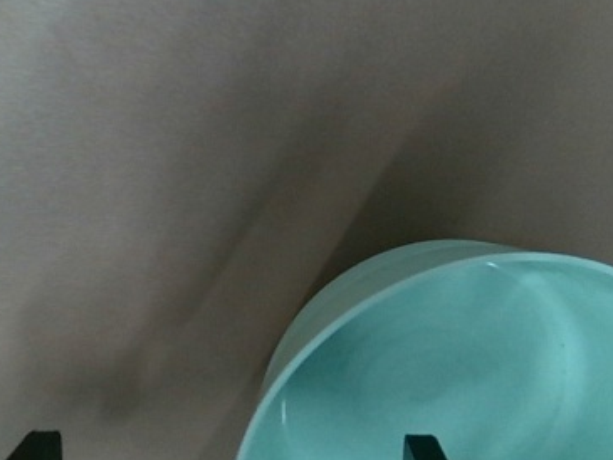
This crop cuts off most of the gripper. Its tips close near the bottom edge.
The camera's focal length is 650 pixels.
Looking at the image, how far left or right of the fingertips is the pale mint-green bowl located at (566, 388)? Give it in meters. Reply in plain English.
The left/right gap between the gripper fingers and the pale mint-green bowl located at (566, 388) measures 0.098 meters to the right.
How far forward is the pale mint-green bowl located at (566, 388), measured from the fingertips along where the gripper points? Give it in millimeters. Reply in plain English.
Only counting the approach direction, the pale mint-green bowl located at (566, 388) is forward of the fingertip plane by 32 millimeters.
